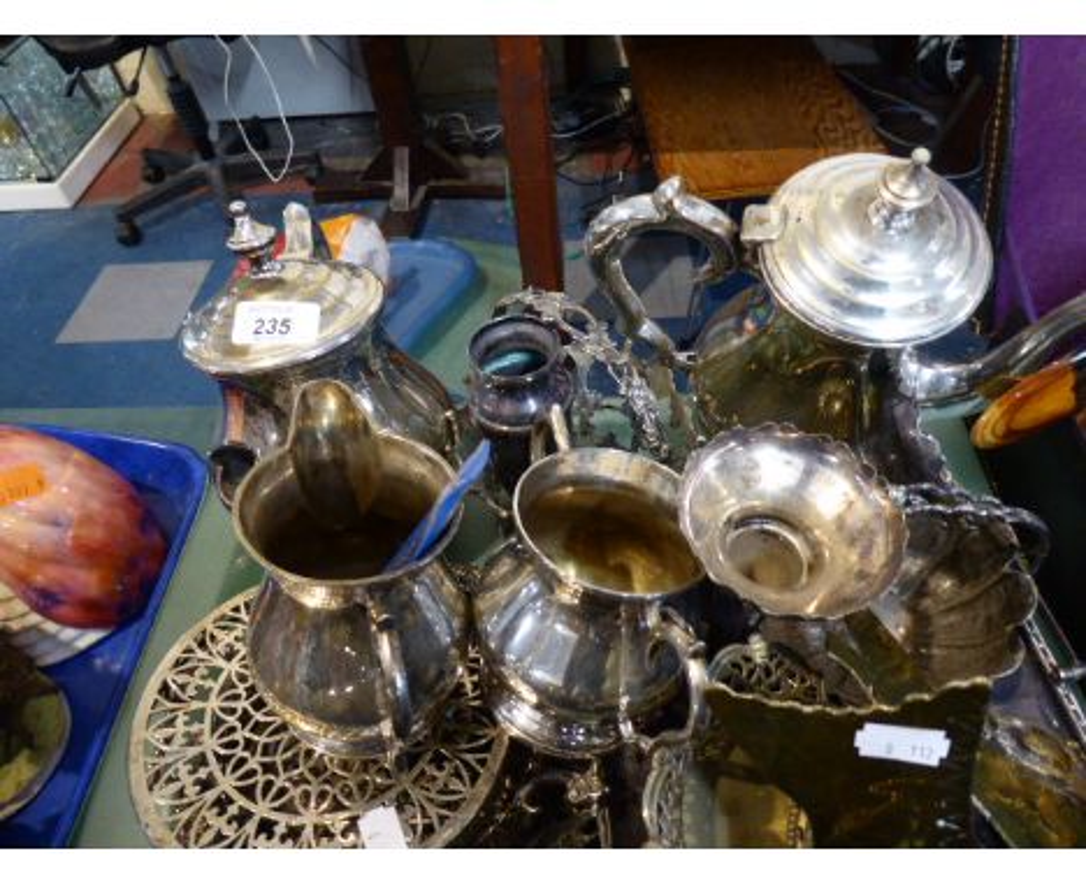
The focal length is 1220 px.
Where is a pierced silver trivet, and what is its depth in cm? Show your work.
Position in the image: (281, 775)
Endpoints: (133, 738), (490, 785)
Apparent size = sqrt((490 - 133)^2 + (785 - 738)^2) = 360 px
True size: about 16.9 cm
Distance from the camera = focal length * true size / apparent size = 1220 * 16.9 / 360 = 57.3 cm
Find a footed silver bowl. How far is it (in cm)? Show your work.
Position in the image: (792, 523)
Endpoints: (685, 471), (896, 571)
Apparent size = sqrt((896 - 685)^2 + (571 - 471)^2) = 233 px
True size: about 10.0 cm
Distance from the camera = focal length * true size / apparent size = 1220 * 10.0 / 233 = 52.4 cm
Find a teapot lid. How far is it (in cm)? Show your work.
Position in the image: (873, 249)
Endpoints: (743, 221), (989, 274)
Apparent size = sqrt((989 - 743)^2 + (274 - 221)^2) = 252 px
True size: about 10.6 cm
Distance from the camera = focal length * true size / apparent size = 1220 * 10.6 / 252 = 51.3 cm
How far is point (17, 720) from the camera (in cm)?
68.8
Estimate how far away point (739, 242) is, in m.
0.54
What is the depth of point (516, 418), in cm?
60.8
